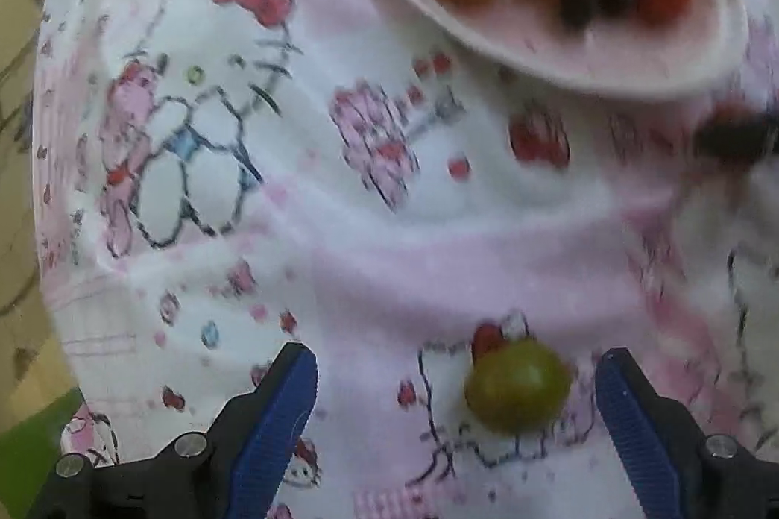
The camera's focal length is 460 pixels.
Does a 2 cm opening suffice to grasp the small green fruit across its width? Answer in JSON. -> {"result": false}
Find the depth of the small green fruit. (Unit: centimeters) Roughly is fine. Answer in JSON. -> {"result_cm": 13}
